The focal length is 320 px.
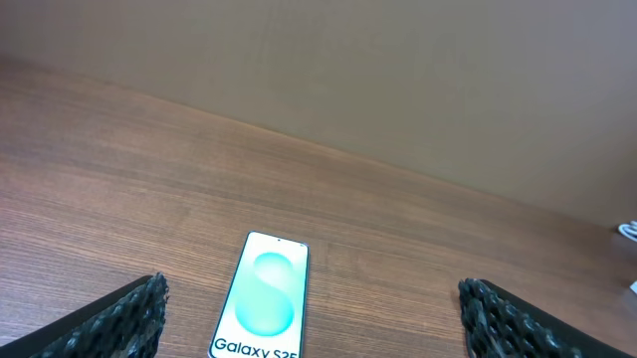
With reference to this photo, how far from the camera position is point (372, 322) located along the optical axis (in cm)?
30.9

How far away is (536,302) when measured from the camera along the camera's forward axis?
41.9 centimetres

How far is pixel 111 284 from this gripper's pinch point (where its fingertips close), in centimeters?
24.1

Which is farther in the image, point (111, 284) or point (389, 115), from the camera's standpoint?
point (389, 115)

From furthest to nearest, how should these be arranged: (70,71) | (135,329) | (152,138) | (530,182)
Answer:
1. (530,182)
2. (70,71)
3. (152,138)
4. (135,329)

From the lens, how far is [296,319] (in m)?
0.28

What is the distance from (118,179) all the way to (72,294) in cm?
16.0

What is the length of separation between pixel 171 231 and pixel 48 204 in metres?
0.12

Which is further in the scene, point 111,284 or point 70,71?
point 70,71

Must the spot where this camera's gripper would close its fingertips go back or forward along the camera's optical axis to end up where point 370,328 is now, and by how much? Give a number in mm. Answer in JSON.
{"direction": "forward", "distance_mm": 208}

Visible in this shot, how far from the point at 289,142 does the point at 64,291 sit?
411mm

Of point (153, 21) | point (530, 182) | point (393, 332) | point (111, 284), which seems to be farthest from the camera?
point (530, 182)

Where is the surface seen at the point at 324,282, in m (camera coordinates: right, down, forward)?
(0.006, 0.107, 0.334)

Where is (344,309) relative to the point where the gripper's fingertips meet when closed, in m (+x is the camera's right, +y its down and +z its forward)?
(0.026, 0.092, 0.217)

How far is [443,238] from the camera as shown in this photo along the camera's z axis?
48.3 cm

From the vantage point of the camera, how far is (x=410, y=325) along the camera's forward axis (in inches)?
12.61

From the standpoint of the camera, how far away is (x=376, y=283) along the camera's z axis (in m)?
0.36

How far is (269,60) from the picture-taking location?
558mm

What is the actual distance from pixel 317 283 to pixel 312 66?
15.16 inches

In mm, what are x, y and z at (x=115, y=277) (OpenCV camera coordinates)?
(-170, 82, 267)

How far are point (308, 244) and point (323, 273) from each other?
4.5cm

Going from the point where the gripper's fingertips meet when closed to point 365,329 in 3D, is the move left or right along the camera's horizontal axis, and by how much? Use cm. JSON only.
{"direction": "right", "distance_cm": 4.4}

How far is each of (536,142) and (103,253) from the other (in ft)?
2.41

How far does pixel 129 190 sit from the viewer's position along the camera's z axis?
0.36 meters

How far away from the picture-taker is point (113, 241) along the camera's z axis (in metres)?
0.30

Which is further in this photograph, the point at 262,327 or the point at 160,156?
the point at 160,156

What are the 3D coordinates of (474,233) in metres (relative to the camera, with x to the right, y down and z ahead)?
(0.253, 0.087, 0.525)
